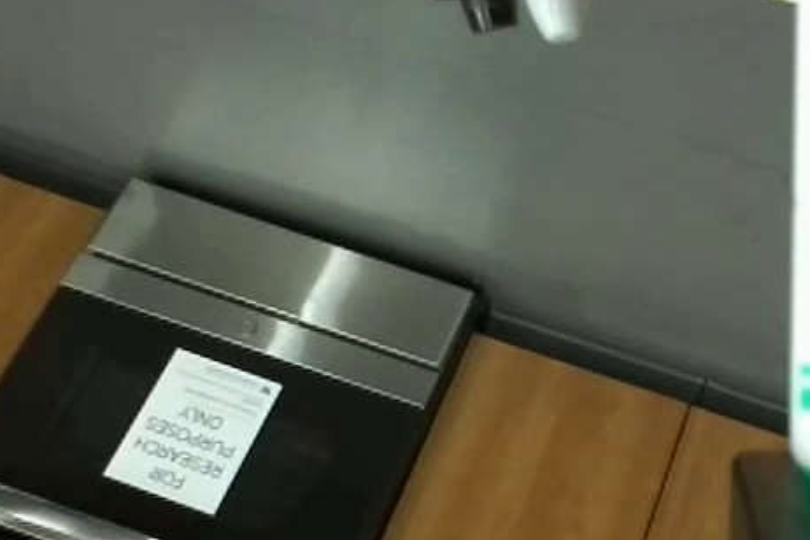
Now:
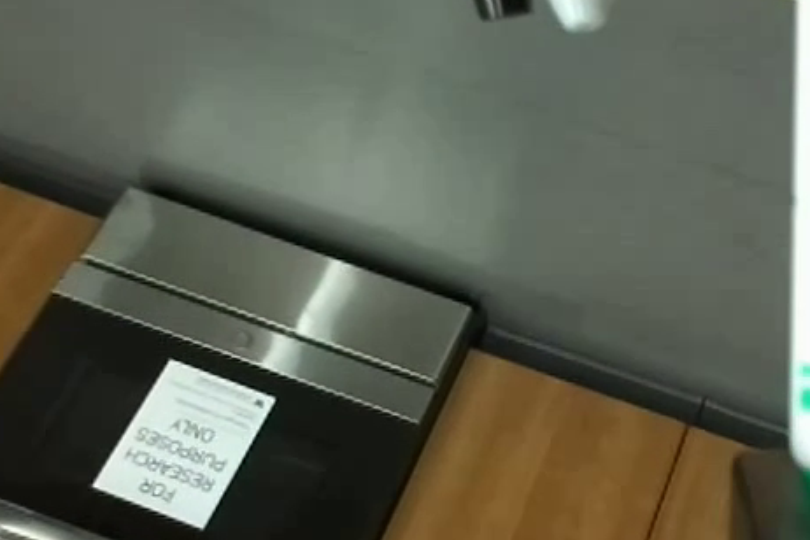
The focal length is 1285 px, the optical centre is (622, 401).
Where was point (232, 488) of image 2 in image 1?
[241, 474]
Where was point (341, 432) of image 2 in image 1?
[346, 417]
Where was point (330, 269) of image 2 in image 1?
[333, 256]
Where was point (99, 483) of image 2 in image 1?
[110, 471]
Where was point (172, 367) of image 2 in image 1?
[180, 356]
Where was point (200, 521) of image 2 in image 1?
[210, 507]
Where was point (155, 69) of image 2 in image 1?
[156, 61]
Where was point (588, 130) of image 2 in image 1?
[585, 115]
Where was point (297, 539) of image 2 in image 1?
[305, 523]
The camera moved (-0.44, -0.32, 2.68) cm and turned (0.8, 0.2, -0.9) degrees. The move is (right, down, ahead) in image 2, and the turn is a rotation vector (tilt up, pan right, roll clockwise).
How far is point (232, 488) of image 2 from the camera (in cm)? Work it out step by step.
In image 1: (241, 474)
Lens distortion: small
Corrected for the turn = (241, 474) rotated by (-0.8, -0.2, 0.9) degrees = (235, 486)
Parallax in x = 235 − 232 = 3 px, too small to triangulate
Depth by eye ≈ 224.4 cm
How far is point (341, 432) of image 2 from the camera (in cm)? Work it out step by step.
In image 1: (346, 417)
Lens distortion: small
Corrected for the turn = (346, 417) rotated by (-0.8, -0.2, 0.9) degrees = (341, 431)
Parallax in y = 431 − 432 = -1 px, too small to triangulate
Depth by eye ≈ 232.4 cm
